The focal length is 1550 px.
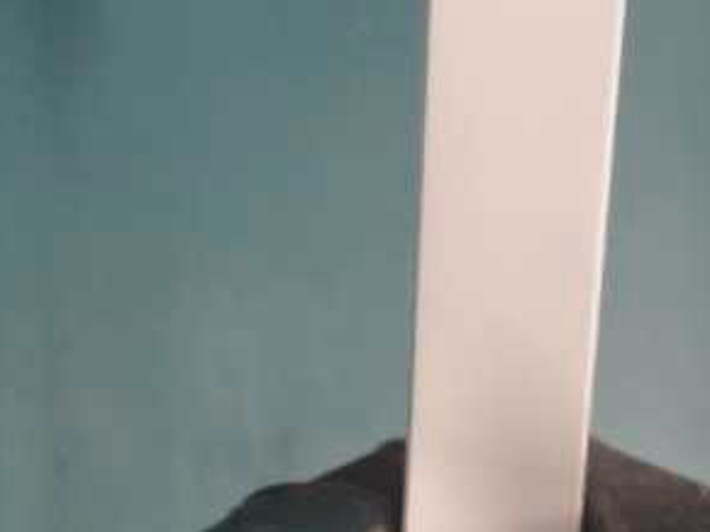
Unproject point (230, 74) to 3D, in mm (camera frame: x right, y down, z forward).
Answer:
(-31, -48, 395)

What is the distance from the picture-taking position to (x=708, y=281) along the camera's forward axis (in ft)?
1.364

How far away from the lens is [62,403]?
1.378ft

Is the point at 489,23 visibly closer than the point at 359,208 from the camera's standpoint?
Yes

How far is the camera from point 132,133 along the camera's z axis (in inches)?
15.79

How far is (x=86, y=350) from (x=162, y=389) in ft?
0.072

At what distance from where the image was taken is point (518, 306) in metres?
0.125

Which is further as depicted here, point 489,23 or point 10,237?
point 10,237

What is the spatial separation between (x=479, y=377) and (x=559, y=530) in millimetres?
15

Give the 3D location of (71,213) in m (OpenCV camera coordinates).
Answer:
(-0.072, -0.013, 0.407)

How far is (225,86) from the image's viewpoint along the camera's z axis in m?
0.396

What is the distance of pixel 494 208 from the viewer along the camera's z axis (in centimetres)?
12.4

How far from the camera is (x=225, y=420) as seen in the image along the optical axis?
41.4cm

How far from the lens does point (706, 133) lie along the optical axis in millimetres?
407

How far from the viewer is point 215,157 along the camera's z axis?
0.401 meters

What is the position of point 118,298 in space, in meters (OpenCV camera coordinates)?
(-0.061, 0.009, 0.411)

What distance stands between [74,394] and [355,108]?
0.107 meters

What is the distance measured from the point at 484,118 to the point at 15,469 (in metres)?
0.327

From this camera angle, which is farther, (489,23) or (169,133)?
(169,133)

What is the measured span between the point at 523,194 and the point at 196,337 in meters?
0.295

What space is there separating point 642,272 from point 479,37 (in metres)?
0.303
